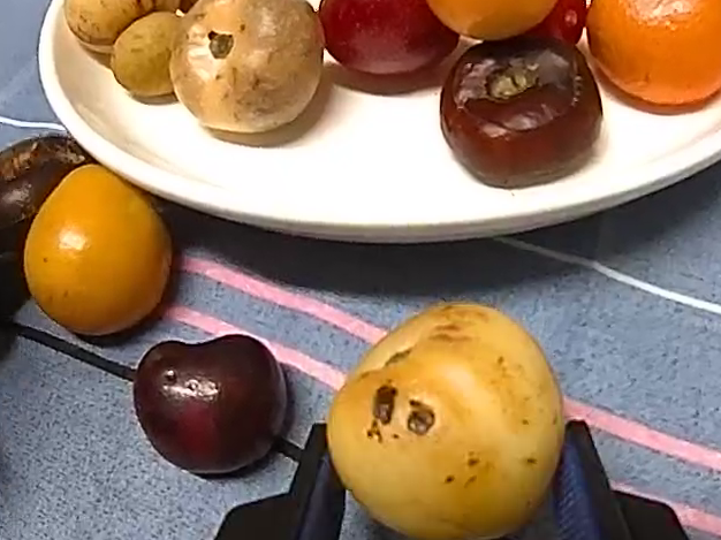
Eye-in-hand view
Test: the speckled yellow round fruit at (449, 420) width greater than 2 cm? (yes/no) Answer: Yes.
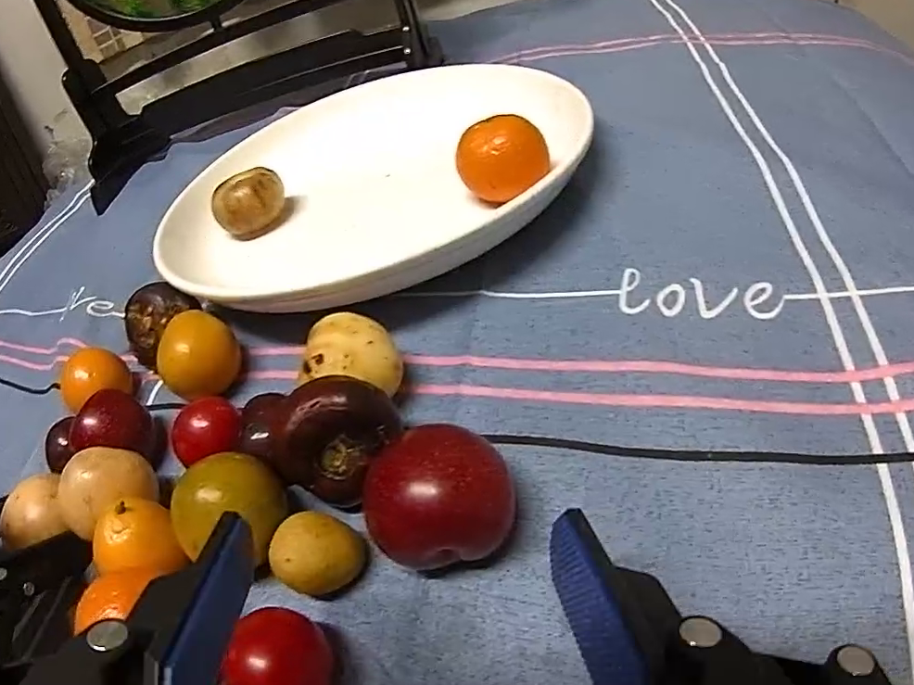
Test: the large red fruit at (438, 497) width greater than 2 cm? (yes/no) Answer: Yes.
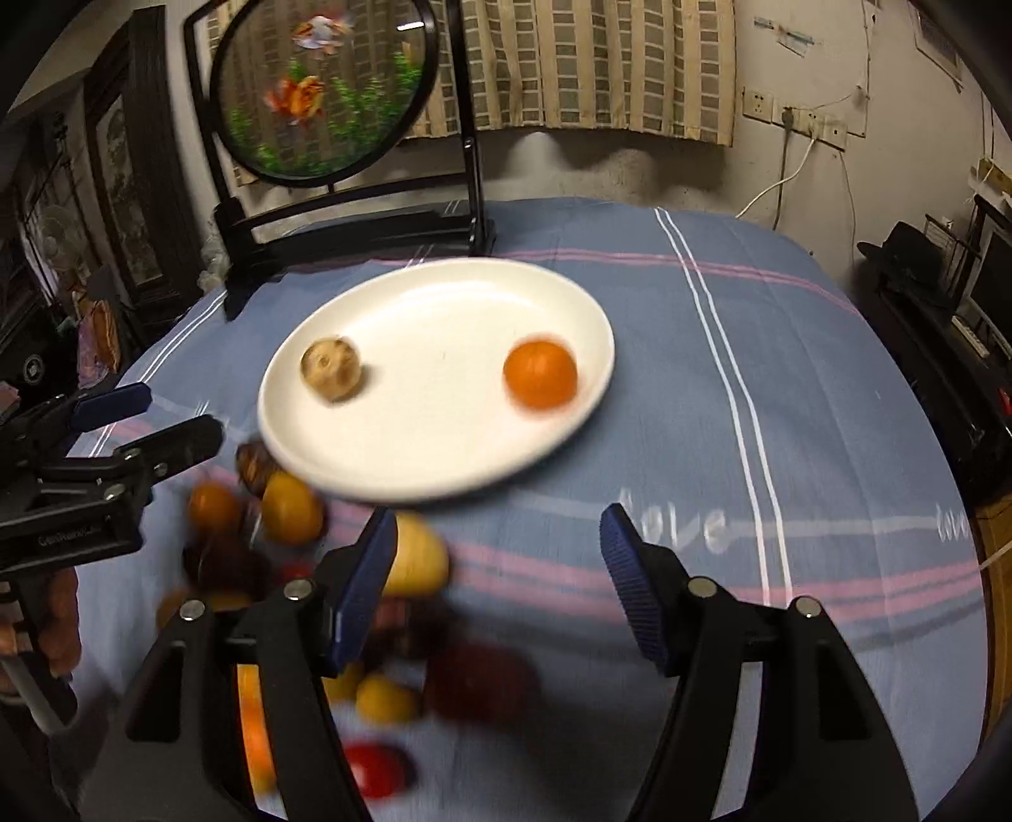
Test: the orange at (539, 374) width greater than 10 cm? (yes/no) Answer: No.
